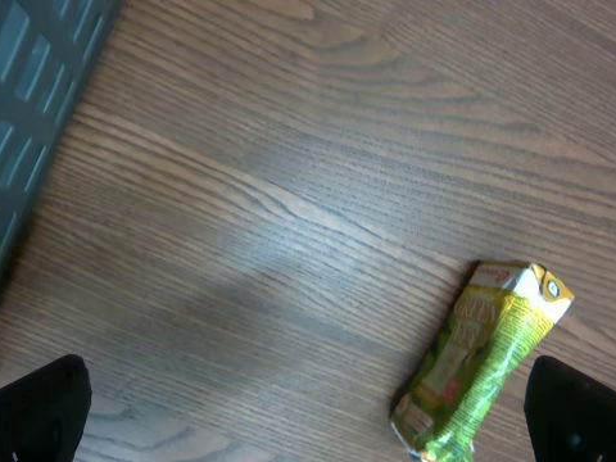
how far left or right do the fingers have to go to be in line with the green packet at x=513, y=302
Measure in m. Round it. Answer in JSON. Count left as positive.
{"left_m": -0.12}
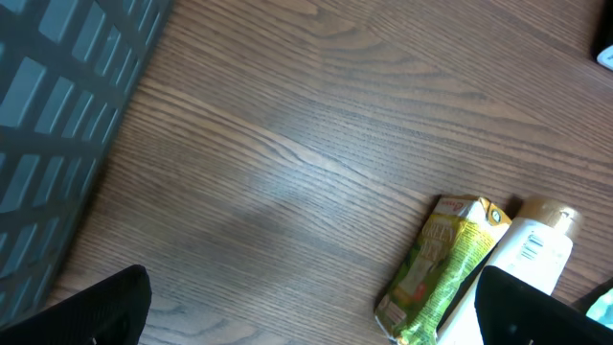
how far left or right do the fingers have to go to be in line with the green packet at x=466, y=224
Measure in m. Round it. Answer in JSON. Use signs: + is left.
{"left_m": -0.13}
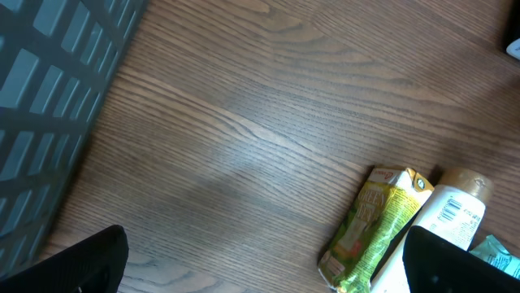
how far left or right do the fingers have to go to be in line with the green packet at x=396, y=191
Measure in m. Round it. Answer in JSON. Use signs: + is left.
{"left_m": -0.13}
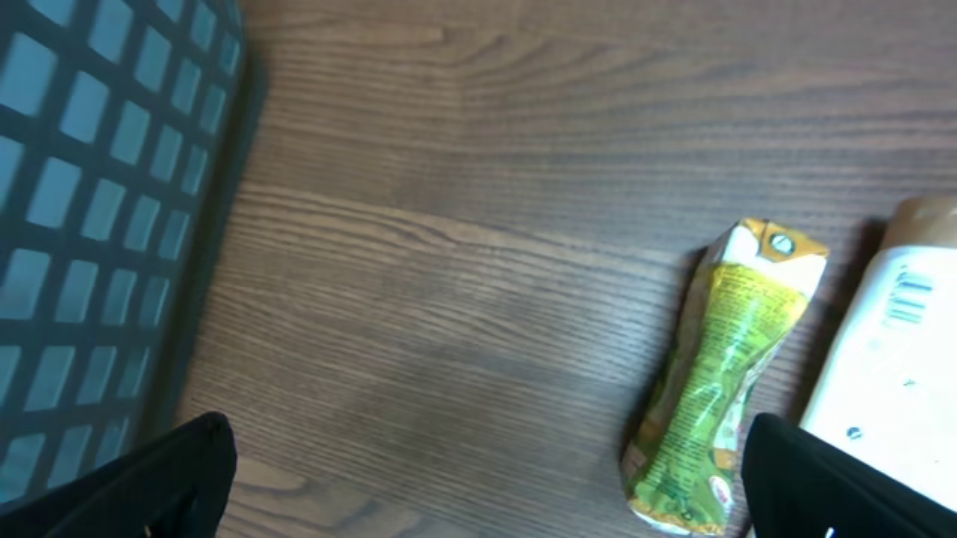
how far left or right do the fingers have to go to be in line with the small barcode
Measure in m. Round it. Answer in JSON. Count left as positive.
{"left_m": -0.18}
